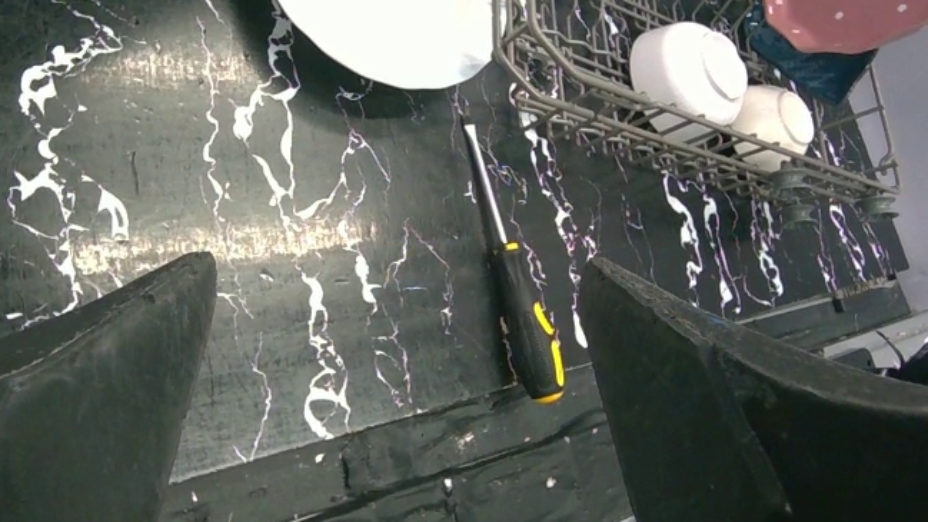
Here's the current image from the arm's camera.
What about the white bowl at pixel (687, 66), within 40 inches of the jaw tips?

yes

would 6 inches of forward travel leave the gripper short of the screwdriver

no

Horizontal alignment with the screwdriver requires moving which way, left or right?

right

